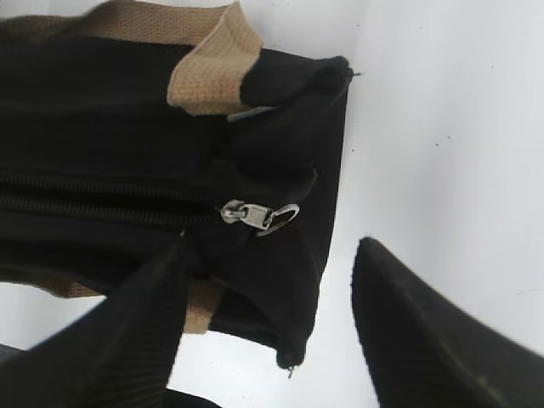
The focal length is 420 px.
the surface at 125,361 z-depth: 0.075 meters
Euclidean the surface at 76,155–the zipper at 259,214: 0.070 meters
